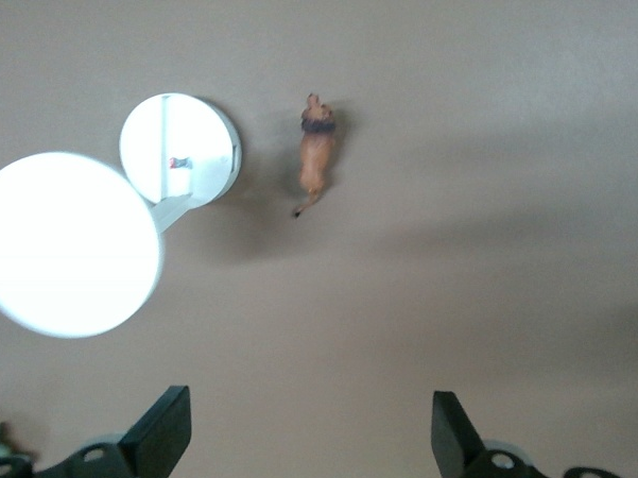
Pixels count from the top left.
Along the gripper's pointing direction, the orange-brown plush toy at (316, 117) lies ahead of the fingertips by 0.223 metres.
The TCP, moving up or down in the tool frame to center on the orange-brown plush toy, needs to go 0.172 metres up.
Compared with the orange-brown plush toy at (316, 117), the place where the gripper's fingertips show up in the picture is lower.
